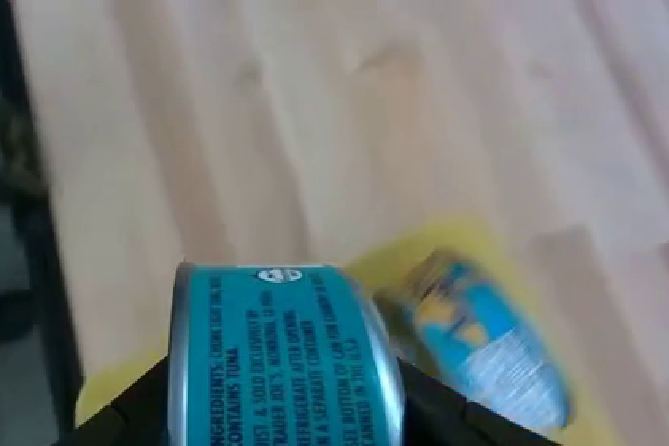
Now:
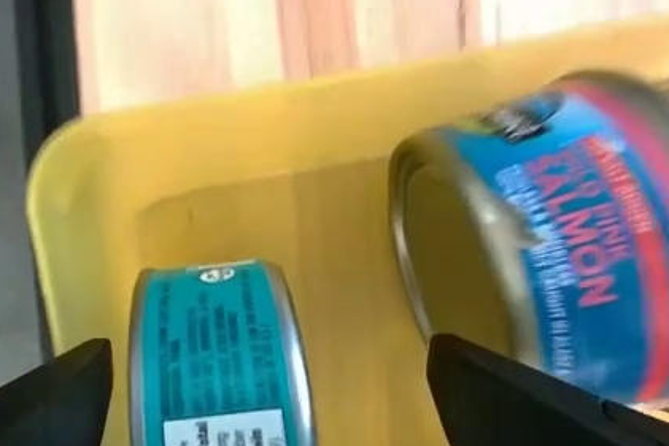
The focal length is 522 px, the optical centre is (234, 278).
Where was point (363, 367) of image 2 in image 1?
out of view
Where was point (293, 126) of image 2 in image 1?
hidden
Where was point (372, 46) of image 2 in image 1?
hidden
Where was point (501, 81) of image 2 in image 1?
hidden
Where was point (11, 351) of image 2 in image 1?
out of view
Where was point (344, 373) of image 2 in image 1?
out of view
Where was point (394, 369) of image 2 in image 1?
out of view
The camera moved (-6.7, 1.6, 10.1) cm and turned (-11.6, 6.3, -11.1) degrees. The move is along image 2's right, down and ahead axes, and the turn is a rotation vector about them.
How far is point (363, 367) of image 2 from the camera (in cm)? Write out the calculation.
Same point in image 1: out of view, so can't triangulate
Depth ≈ 17.5 cm
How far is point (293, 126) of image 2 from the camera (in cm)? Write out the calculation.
Same point in image 1: hidden, so can't triangulate
Depth ≈ 17.3 cm
